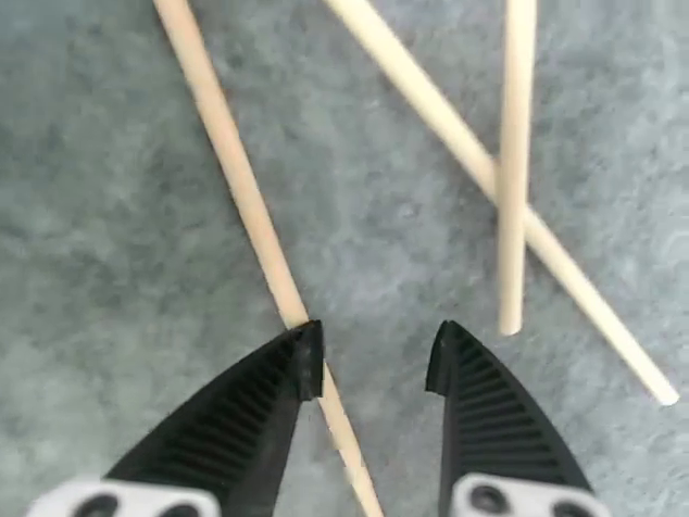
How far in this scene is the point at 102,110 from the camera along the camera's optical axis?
0.328ft

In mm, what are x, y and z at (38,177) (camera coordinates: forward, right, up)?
(101, -63, 17)

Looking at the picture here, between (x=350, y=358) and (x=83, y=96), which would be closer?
(x=83, y=96)

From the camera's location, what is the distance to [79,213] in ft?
0.347

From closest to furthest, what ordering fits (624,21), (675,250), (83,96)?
1. (83,96)
2. (624,21)
3. (675,250)

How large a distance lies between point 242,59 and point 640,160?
11.5cm

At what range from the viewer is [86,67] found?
0.096 metres

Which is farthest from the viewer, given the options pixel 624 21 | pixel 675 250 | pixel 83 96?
pixel 675 250

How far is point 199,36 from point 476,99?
0.218ft

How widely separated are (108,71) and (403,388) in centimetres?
11.2

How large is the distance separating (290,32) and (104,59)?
38 mm

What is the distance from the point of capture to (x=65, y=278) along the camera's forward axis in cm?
11.0

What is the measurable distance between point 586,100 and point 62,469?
0.167 meters

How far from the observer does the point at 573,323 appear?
0.159m

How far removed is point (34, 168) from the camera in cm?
10.0

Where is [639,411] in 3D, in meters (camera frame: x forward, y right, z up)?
(0.188, 0.111, -0.057)

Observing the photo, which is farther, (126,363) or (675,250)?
(675,250)

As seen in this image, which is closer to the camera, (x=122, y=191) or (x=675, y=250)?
(x=122, y=191)

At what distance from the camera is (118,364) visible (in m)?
0.120

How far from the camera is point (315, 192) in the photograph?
0.119 meters

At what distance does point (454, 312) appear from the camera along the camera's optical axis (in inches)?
5.65

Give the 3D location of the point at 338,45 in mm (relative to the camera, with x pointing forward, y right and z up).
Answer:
(108, -1, 47)

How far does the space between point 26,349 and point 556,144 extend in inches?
5.55
